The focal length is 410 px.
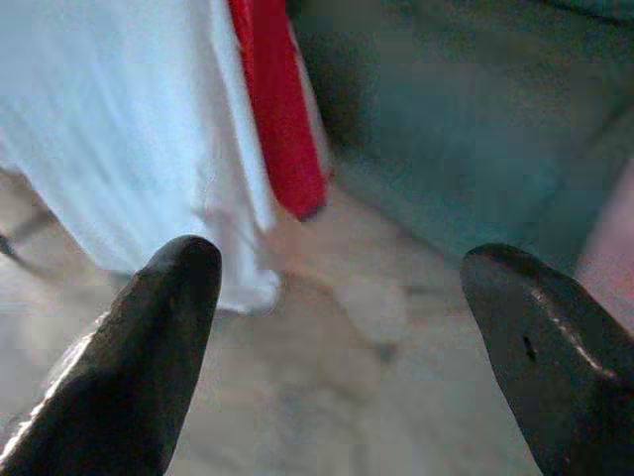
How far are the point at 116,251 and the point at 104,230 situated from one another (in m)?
0.059

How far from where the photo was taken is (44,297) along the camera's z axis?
0.811 metres

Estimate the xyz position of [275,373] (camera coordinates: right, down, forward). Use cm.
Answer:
(-7.7, 24.0, 71.1)

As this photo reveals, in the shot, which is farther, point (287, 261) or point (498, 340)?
point (287, 261)

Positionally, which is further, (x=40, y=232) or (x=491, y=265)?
(x=40, y=232)

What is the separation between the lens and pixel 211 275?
9.3cm

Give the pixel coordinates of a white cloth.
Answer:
(120, 128)

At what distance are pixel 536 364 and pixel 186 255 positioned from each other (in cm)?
7.1

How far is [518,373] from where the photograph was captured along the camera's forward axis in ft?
0.254

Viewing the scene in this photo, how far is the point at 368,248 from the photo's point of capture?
0.870 metres

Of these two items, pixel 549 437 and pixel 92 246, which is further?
pixel 92 246

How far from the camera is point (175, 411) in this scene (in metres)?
0.072

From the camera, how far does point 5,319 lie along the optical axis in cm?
79.1

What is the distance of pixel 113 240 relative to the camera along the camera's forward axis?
78.5 centimetres

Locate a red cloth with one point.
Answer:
[276, 110]

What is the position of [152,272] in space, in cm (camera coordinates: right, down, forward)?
(-3.2, 0.6, 7.5)

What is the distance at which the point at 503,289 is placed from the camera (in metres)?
0.082

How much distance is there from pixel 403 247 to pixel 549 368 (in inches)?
32.20
